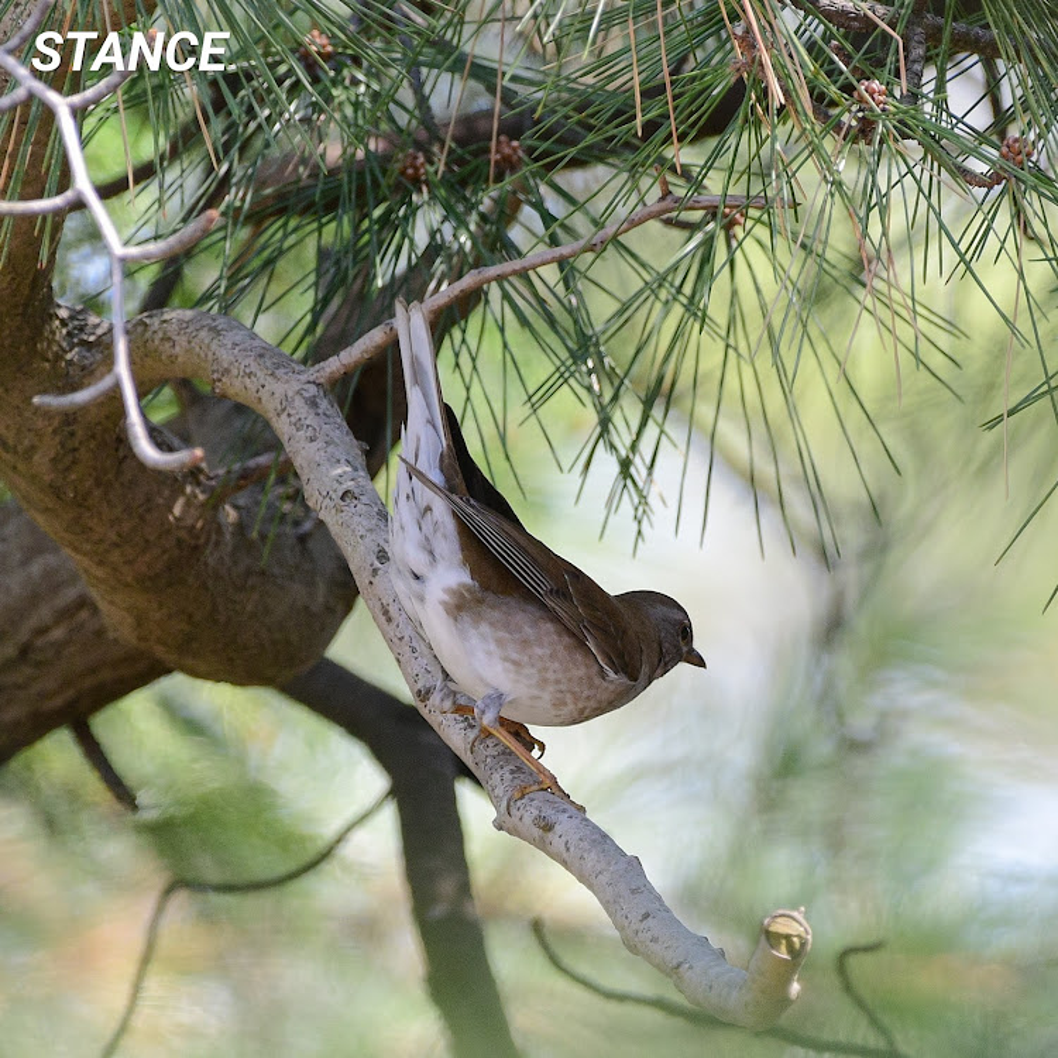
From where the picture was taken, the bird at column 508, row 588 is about 30.8 in away.
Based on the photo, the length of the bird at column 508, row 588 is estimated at 8.4 in.
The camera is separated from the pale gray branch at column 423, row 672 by 29.3 in.
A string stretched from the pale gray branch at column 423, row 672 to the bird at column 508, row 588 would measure 2.4 in.
